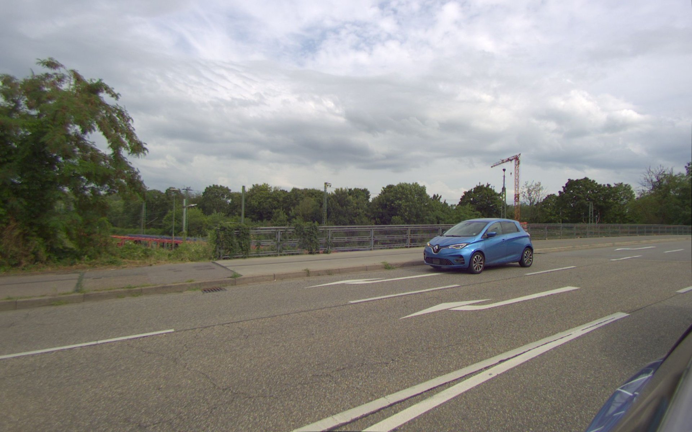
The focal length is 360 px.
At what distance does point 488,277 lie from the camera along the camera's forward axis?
919 centimetres

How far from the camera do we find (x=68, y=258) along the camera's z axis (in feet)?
33.3

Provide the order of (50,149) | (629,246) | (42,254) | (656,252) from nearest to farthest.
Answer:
1. (50,149)
2. (42,254)
3. (656,252)
4. (629,246)

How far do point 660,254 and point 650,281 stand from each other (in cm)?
848

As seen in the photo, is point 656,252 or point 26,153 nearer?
point 26,153

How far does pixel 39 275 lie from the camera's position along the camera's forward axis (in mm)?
8787

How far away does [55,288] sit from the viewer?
706cm

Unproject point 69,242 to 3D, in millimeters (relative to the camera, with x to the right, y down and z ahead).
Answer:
(-9246, 1019, 12172)

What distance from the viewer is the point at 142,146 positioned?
11.1 meters

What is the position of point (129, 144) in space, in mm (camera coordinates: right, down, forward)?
(-5633, -1741, 9535)

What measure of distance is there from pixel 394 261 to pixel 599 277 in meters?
5.43

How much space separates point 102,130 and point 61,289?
4536mm

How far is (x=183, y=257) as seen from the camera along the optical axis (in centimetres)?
1163

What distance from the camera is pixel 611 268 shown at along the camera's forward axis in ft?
34.7

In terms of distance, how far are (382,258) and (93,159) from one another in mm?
9901

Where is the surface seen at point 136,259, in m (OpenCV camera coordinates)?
(-6.38, 1.41, 11.12)

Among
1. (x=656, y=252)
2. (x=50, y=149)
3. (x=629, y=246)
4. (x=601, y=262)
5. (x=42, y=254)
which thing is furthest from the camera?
(x=629, y=246)

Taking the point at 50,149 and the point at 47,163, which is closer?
the point at 50,149

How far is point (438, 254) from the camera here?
1049 centimetres

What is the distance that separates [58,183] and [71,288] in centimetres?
399

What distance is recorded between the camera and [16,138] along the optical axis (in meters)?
9.55

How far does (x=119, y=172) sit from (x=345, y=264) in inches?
283

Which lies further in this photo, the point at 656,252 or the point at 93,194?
the point at 656,252
